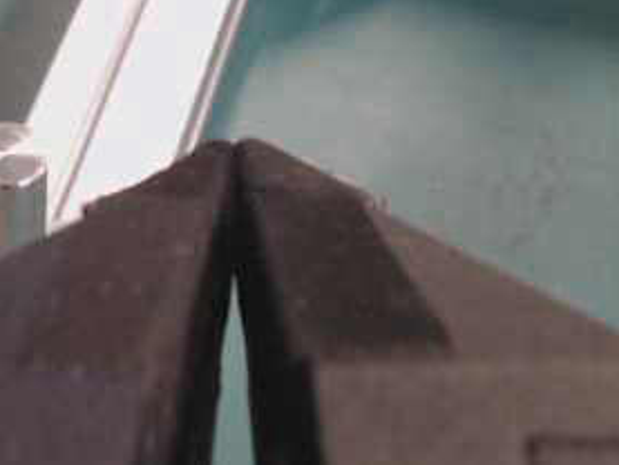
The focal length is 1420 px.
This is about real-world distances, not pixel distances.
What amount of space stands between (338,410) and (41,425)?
15mm

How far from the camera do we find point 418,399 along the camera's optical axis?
0.075 m

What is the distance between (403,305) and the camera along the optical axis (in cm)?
9.1

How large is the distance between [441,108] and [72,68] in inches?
3.55

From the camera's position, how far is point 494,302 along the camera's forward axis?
0.091 meters

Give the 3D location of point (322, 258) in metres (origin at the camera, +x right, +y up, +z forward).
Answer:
(0.001, -0.002, 0.102)

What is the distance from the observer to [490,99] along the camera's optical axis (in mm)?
332

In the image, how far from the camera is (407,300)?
91 mm

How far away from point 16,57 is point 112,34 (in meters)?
0.038

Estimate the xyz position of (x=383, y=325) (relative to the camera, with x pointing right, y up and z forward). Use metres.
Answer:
(0.004, -0.005, 0.086)

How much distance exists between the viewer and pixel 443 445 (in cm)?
7.3

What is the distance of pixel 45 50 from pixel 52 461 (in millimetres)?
262

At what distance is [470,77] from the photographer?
13.22 inches

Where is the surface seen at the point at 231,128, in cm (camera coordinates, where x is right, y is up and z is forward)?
(-1.7, 2.3, 31.4)

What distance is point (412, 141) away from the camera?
32.0 centimetres

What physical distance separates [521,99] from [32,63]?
11.3cm

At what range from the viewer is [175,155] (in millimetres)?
277
